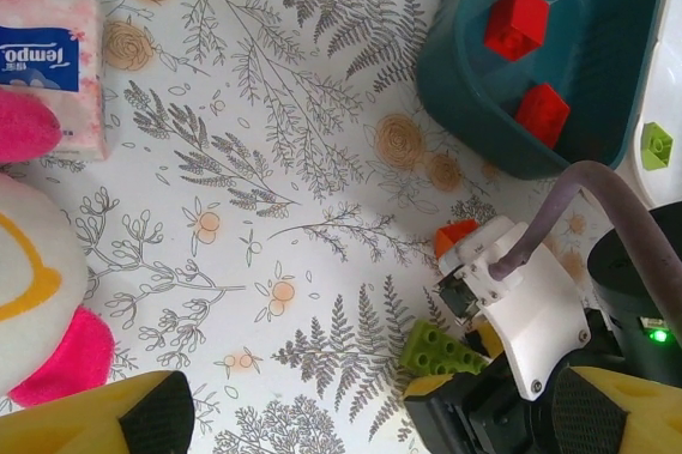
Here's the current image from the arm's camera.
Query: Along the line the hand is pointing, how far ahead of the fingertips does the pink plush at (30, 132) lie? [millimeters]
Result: Roughly 102 millimeters ahead of the tips.
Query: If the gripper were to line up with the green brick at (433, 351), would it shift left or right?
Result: Right!
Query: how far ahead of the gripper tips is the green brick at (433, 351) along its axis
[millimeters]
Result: The green brick at (433, 351) is 166 millimeters ahead.
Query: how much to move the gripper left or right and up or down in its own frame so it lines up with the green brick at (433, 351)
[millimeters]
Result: Go 43 millimeters right and 137 millimeters down.
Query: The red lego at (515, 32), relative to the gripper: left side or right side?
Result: The answer is right.
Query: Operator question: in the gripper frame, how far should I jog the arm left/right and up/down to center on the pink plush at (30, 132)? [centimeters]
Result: Move 12.9 centimeters left and 2.5 centimeters up.
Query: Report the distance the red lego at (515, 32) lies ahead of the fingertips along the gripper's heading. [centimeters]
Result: Close to 30.2 centimeters.
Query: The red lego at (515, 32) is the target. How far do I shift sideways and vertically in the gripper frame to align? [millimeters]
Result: Move 110 millimeters right and 46 millimeters up.
